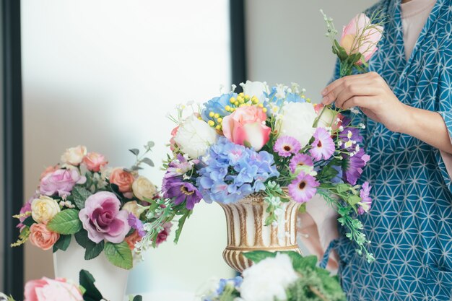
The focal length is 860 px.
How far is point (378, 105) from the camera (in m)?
1.54
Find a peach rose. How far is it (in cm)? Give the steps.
Position in the image: (361, 37)
Opposite edges: (359, 63), (362, 14)
Apparent span = sqrt((362 - 359)^2 + (63 - 14)^2) = 49 px
Real span: about 8.6 cm
Depth = focal length * real span / apparent span = 860 * 8.6 / 49 = 150.9 cm
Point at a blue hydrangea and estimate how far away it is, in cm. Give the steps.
Position in the image: (234, 172)
Opposite edges: (196, 182), (274, 162)
Apparent span = sqrt((274 - 196)^2 + (182 - 162)^2) = 81 px
Real span: about 12.7 cm
Depth = focal length * real span / apparent span = 860 * 12.7 / 81 = 134.8 cm
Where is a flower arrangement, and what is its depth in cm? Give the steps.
Position in the image: (263, 156)
Opposite edges: (168, 156), (367, 156)
Apparent span = 367 - 168 = 199 px
Real span: about 33.0 cm
Depth = focal length * real span / apparent span = 860 * 33.0 / 199 = 142.6 cm
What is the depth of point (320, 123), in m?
1.48
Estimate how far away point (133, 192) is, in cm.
178.1
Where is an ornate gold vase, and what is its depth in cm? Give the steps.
Position in the image: (257, 230)
Opposite edges: (227, 240), (296, 218)
Apparent span = sqrt((296 - 227)^2 + (240 - 218)^2) = 72 px
Real span: about 12.2 cm
Depth = focal length * real span / apparent span = 860 * 12.2 / 72 = 145.7 cm
